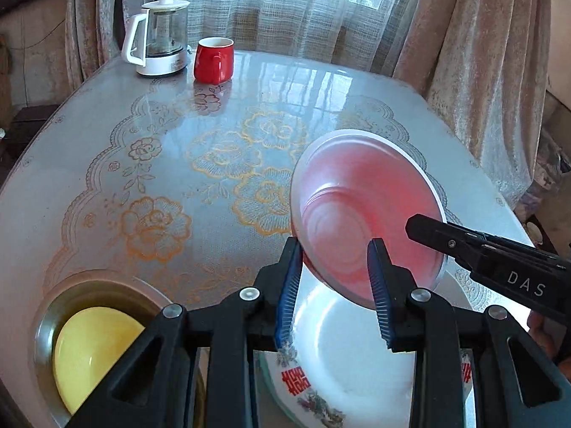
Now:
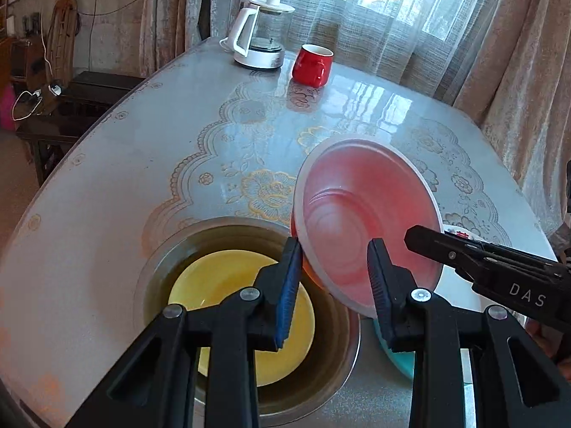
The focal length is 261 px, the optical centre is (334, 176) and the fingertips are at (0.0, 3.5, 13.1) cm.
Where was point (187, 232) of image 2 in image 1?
[60, 289]
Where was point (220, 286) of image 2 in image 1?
[99, 344]
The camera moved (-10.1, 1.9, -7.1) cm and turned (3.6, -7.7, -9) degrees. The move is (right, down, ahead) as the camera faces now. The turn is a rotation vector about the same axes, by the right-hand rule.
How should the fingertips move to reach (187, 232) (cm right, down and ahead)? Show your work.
In image 1: (60, 289)
Lens distortion: too large to triangulate
Depth ≈ 19.5 cm
Right of the camera ≈ -12.7 cm
Down from the camera ≈ 4.8 cm
From the fingertips = (right, down, depth) − fingertips = (-12.7, 4.8, 19.5) − (0.0, 3.5, 13.1) = (-12.7, 1.3, 6.4) cm
Between the fingers? no
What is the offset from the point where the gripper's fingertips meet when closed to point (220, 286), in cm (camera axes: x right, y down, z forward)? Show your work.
In image 1: (99, 344)
Lens distortion: too large to triangulate
Depth ≈ 20.0 cm
Right of the camera ≈ -10.1 cm
Down from the camera ≈ 9.8 cm
From the fingertips = (right, down, depth) − fingertips = (-10.1, 9.8, 20.0) − (0.0, 3.5, 13.1) = (-10.1, 6.3, 6.9) cm
Between the fingers? no
